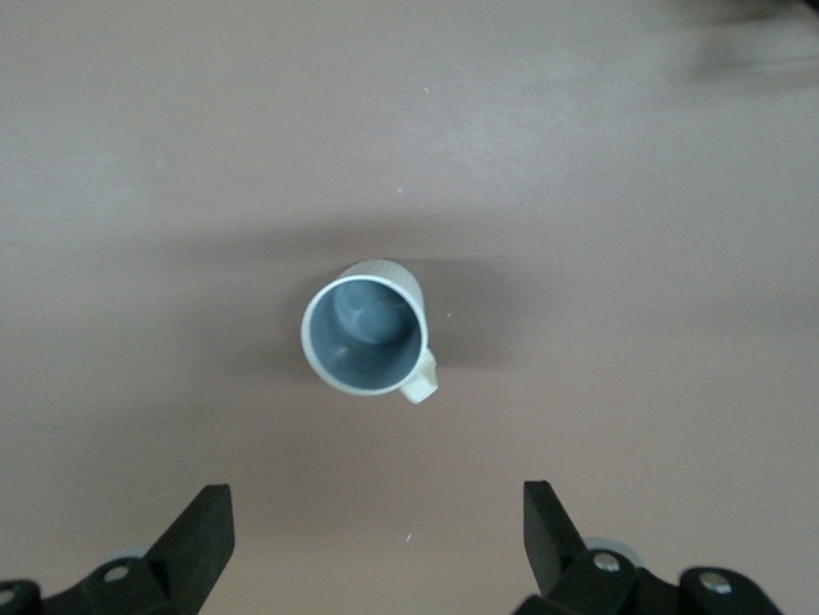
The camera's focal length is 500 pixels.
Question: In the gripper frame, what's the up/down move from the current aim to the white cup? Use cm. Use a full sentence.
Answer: In the gripper frame, the white cup's up/down displacement from the approach line is 0.9 centimetres up.

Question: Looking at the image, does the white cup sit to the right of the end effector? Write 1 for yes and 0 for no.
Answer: 0

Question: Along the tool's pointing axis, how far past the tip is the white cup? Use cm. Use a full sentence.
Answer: The approach depth from the fingertips to the white cup is about 26.0 centimetres.

